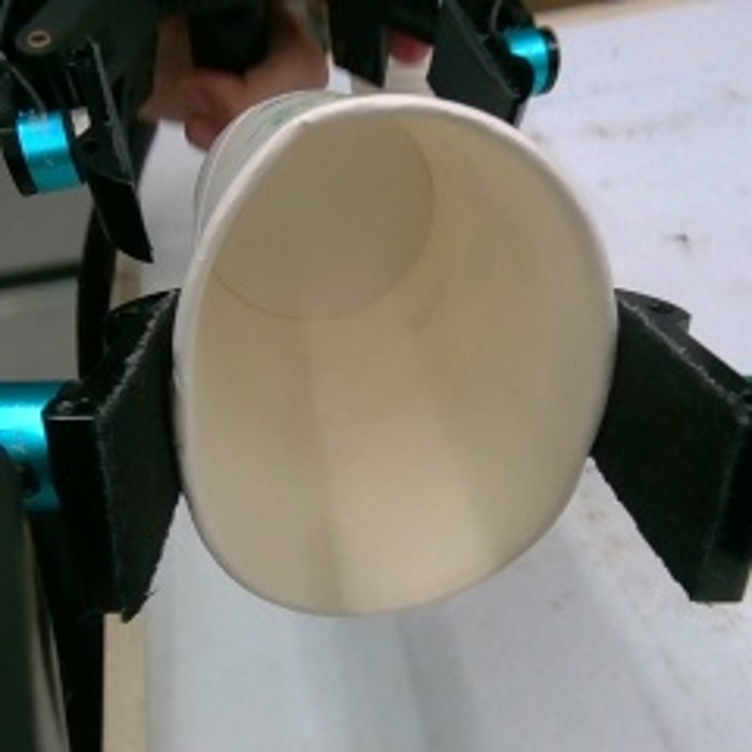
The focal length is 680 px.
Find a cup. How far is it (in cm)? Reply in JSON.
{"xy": [396, 321], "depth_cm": 13.9}
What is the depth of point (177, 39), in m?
0.22
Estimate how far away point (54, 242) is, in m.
1.63
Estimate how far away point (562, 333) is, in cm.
9.8
